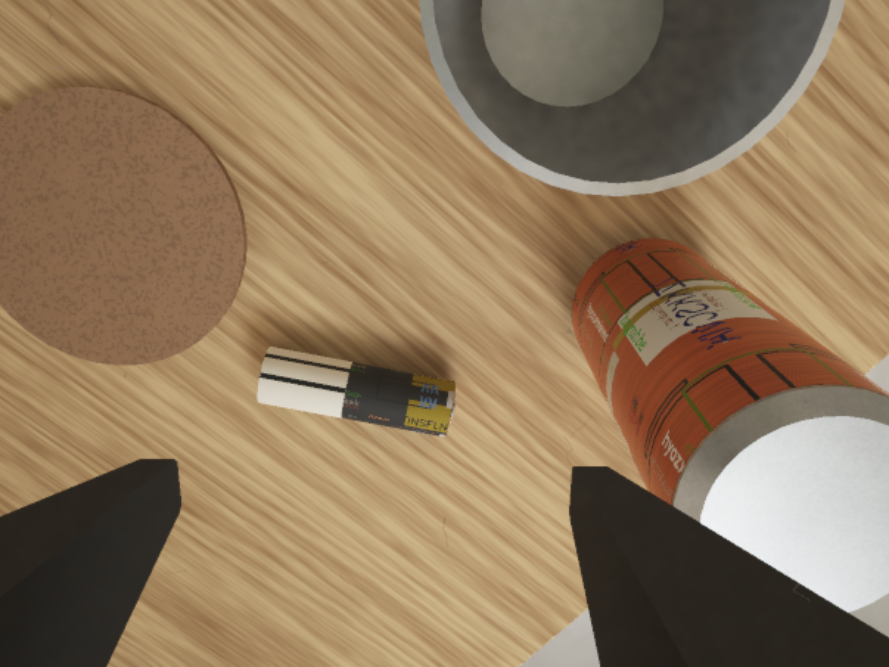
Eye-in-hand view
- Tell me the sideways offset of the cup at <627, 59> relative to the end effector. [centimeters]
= right: 6.8
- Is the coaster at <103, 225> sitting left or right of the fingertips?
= left
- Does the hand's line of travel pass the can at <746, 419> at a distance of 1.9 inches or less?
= no
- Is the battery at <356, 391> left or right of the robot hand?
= left
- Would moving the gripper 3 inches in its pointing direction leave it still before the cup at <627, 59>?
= yes
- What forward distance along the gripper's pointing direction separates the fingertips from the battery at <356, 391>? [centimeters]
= 14.5
